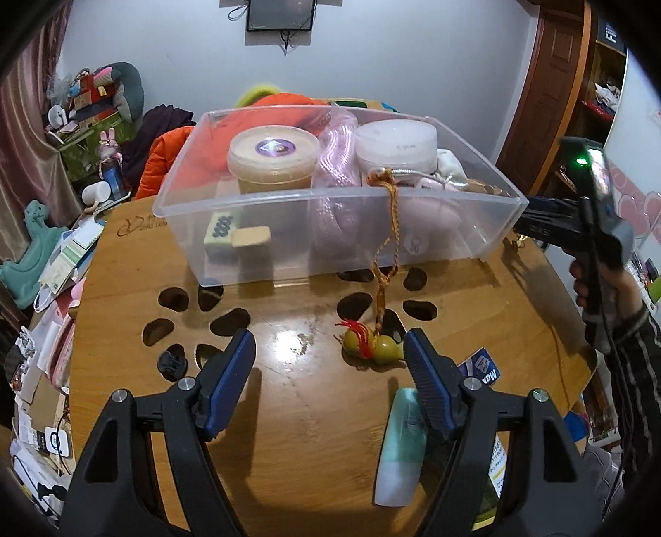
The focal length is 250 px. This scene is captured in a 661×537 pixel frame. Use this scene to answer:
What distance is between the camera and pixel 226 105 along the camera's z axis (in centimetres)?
134.4

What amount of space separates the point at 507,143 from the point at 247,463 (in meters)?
2.670

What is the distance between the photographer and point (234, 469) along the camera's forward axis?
95mm

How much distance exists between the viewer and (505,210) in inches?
6.22

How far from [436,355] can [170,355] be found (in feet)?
0.480

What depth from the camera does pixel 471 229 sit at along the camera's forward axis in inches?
6.84

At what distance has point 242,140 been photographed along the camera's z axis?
16.0 centimetres

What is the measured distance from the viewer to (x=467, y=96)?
1518 millimetres

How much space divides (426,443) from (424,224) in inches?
5.28

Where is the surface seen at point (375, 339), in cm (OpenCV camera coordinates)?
(2.6, 4.1, 13.9)

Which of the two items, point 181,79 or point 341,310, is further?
point 181,79

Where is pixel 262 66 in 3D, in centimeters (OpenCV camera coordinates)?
(-43.5, -127.6, 120.3)

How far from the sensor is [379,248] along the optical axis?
171 millimetres

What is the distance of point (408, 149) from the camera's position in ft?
0.508

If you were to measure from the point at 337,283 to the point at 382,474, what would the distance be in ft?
0.419

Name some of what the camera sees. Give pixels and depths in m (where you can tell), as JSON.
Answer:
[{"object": "gourd charm", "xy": [374, 349], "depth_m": 0.137}, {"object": "clear plastic bin", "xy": [488, 215]}, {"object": "mint-green tube", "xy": [401, 438], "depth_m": 0.105}, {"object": "wooden table", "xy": [314, 446], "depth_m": 0.111}]

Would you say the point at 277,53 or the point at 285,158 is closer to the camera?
the point at 285,158

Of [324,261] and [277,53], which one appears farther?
[277,53]
